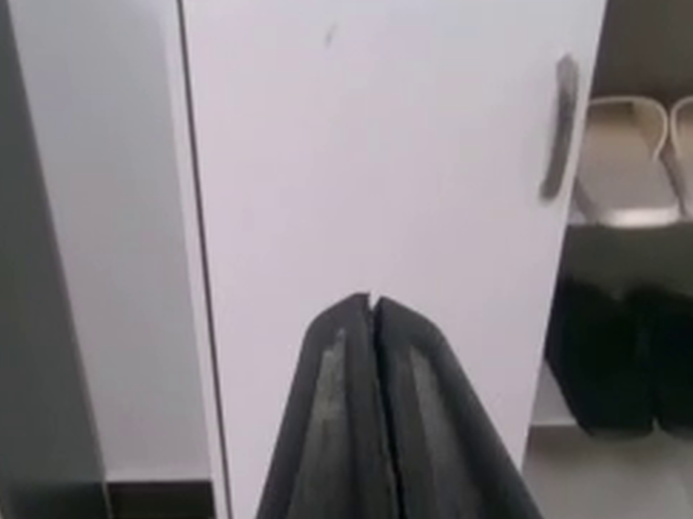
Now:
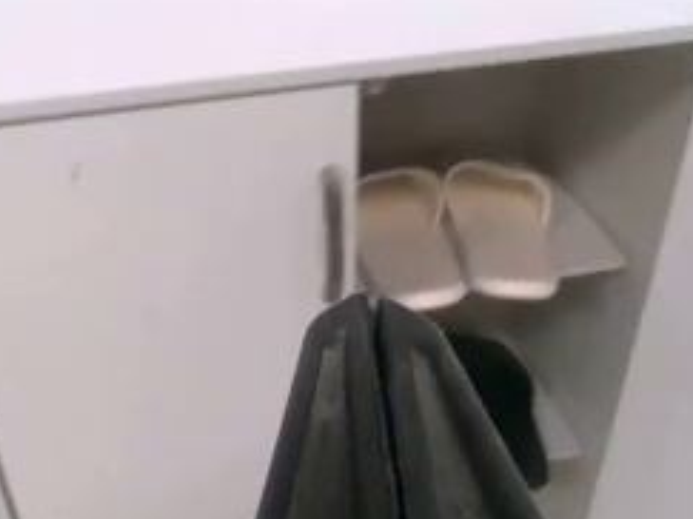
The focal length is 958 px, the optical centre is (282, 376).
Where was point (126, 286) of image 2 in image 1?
[358, 156]
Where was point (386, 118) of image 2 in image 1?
[616, 56]
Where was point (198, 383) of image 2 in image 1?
[406, 266]
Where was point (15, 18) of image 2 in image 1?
out of view
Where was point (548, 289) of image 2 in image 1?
out of view
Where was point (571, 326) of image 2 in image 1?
out of view
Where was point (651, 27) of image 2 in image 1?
out of view
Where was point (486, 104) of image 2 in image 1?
out of view
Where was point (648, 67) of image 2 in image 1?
out of view
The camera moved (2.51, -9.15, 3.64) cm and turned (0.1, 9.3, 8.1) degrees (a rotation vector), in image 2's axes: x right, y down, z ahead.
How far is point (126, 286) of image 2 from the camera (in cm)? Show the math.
Same point in image 1: (358, 156)
Lens distortion: small
Without the rotation = (358, 156) rotated by (-0.1, -9.3, -8.1) degrees = (171, 160)
Disparity in y = 160 - 286 = -126 px
Pixels from centre = 160 - 376 = -216 px
Depth = (focal length × move down - pixels from centre × move ahead) / disparity = (958 × (-9.15) - (-216) × 3.64) / (-126) = (-8765.7 - (-786.24)) / (-126) = -7979.46 / (-126) = 63.3 cm
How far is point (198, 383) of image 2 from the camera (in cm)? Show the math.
Same point in image 1: (406, 266)
Lens distortion: small
Without the rotation = (406, 266) rotated by (-0.1, -9.3, -8.1) degrees = (234, 263)
Disparity in y = 263 - 383 = -120 px
Pixels from centre = 263 - 376 = -113 px
Depth = (focal length × move down - pixels from centre × move ahead) / disparity = (958 × (-9.15) - (-113) × 3.64) / (-120) = (-8765.7 - (-411.32)) / (-120) = -8354.38 / (-120) = 69.6 cm
